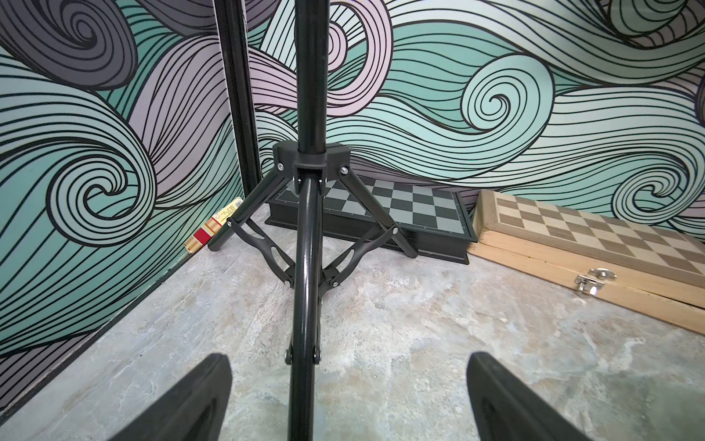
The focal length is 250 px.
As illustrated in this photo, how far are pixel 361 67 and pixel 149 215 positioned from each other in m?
0.379

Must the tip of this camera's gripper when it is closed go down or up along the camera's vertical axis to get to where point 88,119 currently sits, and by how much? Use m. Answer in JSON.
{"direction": "up", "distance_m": 0.149}

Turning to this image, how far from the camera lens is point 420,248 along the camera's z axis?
0.358m

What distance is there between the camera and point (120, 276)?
0.983 feet

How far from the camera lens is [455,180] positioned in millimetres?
465

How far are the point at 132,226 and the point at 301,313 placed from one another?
282mm

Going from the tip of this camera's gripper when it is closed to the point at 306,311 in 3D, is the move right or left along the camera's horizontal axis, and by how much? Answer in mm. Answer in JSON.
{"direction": "left", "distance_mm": 27}

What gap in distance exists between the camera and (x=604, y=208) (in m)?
0.433

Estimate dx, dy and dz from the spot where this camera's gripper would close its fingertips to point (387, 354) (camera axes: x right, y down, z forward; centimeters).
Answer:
(3.8, 6.4, 13.9)

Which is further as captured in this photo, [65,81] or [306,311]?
[65,81]

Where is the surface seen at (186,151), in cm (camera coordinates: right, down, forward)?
(-23.9, -10.3, 36.7)

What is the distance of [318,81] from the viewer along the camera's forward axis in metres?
0.164

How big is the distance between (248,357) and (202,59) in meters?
0.395

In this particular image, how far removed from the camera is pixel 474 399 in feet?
0.298

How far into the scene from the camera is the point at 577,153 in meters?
0.407

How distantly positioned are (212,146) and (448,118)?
15.84 inches

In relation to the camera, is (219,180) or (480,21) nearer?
(480,21)

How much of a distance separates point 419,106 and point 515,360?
36.5 centimetres

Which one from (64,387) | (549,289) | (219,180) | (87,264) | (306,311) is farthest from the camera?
(219,180)

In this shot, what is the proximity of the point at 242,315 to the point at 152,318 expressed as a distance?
0.086 m

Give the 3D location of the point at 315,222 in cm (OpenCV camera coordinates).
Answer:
(-2.3, -0.1, 17.4)

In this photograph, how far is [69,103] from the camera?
0.750 feet

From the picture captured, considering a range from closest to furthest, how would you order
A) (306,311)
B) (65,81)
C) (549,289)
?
(306,311) → (65,81) → (549,289)

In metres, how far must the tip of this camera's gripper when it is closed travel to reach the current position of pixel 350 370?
0.142

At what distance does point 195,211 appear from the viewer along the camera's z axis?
402 millimetres

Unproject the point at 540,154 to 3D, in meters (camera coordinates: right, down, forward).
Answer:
(0.327, -0.112, 0.419)

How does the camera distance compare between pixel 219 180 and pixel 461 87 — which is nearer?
pixel 461 87
